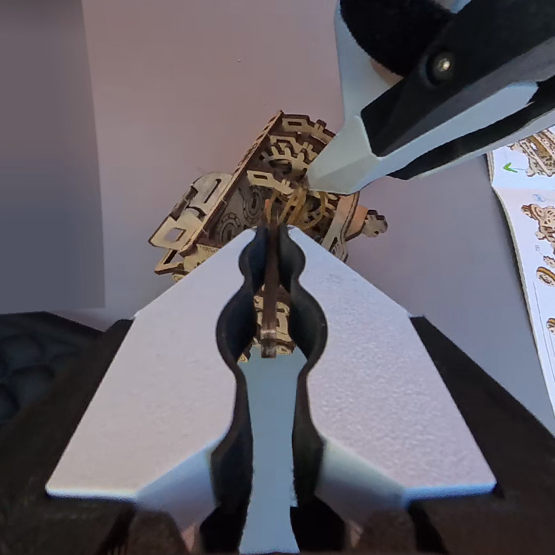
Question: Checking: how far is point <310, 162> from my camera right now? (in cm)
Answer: ~19 cm

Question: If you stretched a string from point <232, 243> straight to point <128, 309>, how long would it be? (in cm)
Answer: ~12 cm

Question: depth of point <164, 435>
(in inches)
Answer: ~3 in

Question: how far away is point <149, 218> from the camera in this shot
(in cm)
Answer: ~24 cm

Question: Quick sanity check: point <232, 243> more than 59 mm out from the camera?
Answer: Yes

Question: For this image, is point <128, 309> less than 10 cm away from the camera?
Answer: No

